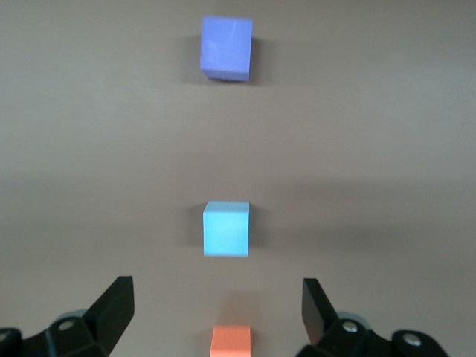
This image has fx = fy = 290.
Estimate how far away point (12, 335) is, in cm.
10.7
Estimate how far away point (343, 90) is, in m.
0.406
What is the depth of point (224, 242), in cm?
37.7
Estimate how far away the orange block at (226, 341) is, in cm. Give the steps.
Actual size ≈ 5.9 cm
Edge pixels: (212, 341), (250, 341)
Size in pixels = 250 − 212 = 38 px
Depth = focal length × actual size ÷ size in pixels = 290 × 5.9 ÷ 38 = 45.0 cm
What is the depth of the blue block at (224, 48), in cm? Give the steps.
Actual size ≈ 5.8 cm
Edge pixels: (201, 47), (249, 50)
Size in pixels = √((249 − 201)² + (50 − 47)²) = 48 px
Depth = focal length × actual size ÷ size in pixels = 290 × 5.8 ÷ 48 = 35.0 cm
